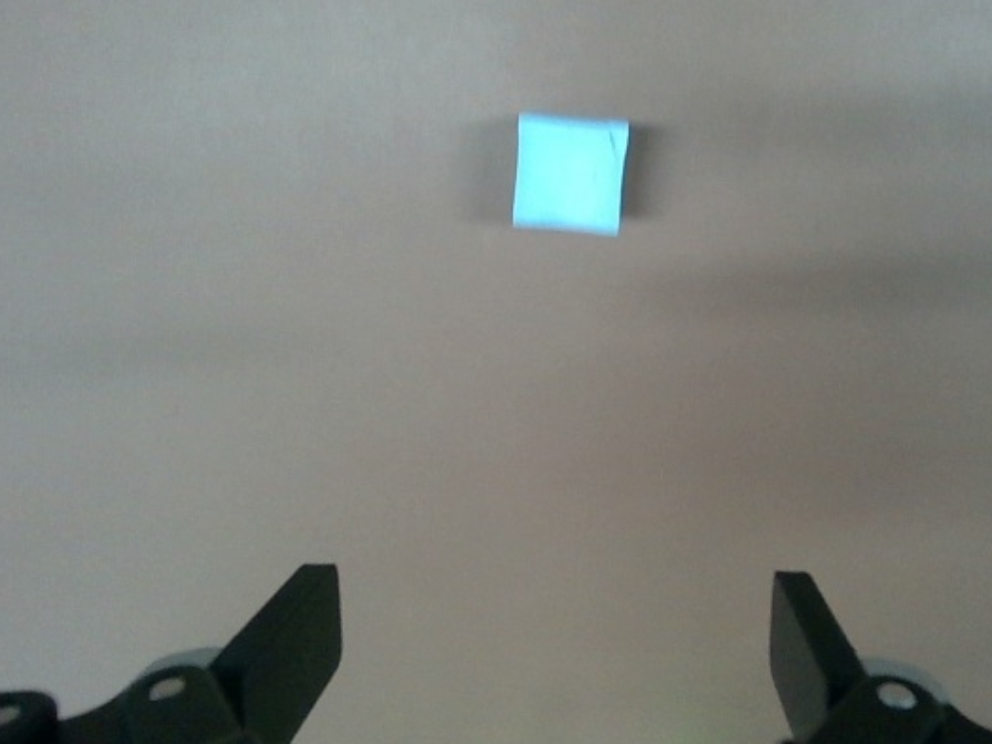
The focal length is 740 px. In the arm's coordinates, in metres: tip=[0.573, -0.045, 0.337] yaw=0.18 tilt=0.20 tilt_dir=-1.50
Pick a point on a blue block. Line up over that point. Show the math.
Blue block: at (568, 158)
Where the gripper would land: (597, 285)
Error right in the picture ≈ -0.012 m
Error up in the picture ≈ 0.086 m
Picture right, in the arm's axes = (cos(yaw), sin(yaw)) = (cos(0.18), sin(0.18)) = (0.984, 0.179)
Picture up, in the arm's axes = (-sin(yaw), cos(yaw)) = (-0.179, 0.984)
Move = error right × picture right + error up × picture up = -0.012 × (0.984, 0.179) + 0.086 × (-0.179, 0.984) = (-0.027, 0.082) m
Target = tip + move = (0.573, -0.045) + (-0.027, 0.082) = (0.546, 0.037) m
Length of the move = √((-0.027)² + 0.082²) = 0.086 m
Lined up already (within 0.02 m)? 0.086 ≥ 0.02, so no
